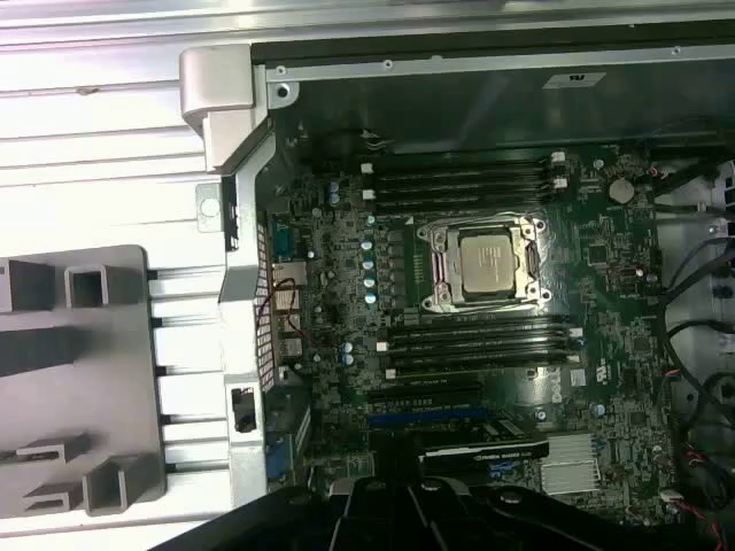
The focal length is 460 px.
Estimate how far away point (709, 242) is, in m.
0.363
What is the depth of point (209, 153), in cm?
21.2
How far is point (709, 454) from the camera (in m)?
0.356
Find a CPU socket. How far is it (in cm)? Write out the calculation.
Pixel: (486, 263)
Opposite edges: (432, 267), (538, 260)
Span in the image = √((538 − 432)² + (267 − 260)²) = 106 px
Real span ≈ 8.4 cm
Distance = focal length × real span ÷ span in the image = 460 × 8.4 ÷ 106 = 36.5 cm
